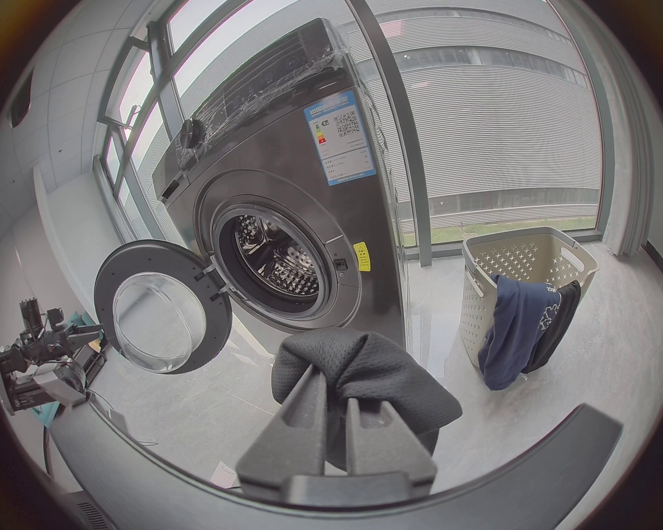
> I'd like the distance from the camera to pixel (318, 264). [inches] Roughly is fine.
13 inches
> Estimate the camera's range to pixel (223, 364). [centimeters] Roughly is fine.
77 centimeters
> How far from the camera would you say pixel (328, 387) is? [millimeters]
70 millimeters
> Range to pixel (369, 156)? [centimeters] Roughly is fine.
20 centimeters
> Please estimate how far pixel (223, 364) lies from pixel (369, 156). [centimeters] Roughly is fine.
107 centimeters
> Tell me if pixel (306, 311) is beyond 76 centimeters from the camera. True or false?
false
